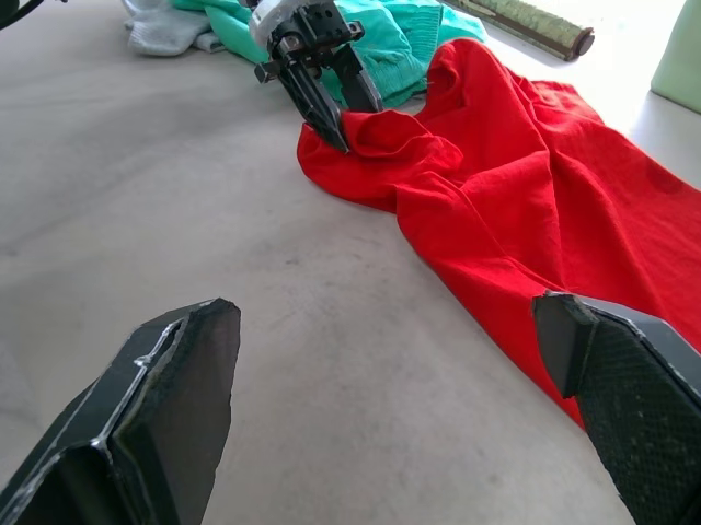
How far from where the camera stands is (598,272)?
0.258m

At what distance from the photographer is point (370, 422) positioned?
202 mm

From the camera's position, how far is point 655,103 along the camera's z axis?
398 millimetres

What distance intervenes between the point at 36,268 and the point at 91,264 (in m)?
0.032

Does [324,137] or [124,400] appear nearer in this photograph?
[124,400]

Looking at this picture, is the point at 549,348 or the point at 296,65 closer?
the point at 549,348

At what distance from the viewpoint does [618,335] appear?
7.2 cm

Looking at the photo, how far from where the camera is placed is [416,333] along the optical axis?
0.233 metres

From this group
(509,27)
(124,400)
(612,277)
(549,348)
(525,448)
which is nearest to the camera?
(124,400)

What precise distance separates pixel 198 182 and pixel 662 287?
1.004 feet

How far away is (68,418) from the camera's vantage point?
0.058 metres

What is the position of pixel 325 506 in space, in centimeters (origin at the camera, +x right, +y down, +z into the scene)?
(-1.0, 10.4, 18.0)

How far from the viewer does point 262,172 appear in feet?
1.038

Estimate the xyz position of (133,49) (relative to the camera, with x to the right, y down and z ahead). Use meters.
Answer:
(-0.224, -0.217, 0.437)

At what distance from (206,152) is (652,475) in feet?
1.084

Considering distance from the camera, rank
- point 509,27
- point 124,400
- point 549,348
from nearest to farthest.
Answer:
point 124,400
point 549,348
point 509,27

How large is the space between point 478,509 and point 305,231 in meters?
0.180

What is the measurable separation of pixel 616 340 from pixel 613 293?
205 mm

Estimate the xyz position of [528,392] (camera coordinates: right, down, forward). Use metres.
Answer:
(0.088, 0.066, 0.212)

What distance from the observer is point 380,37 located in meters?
0.386

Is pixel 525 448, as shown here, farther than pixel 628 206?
No

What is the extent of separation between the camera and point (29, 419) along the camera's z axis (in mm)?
202

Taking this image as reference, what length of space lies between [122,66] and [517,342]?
436mm
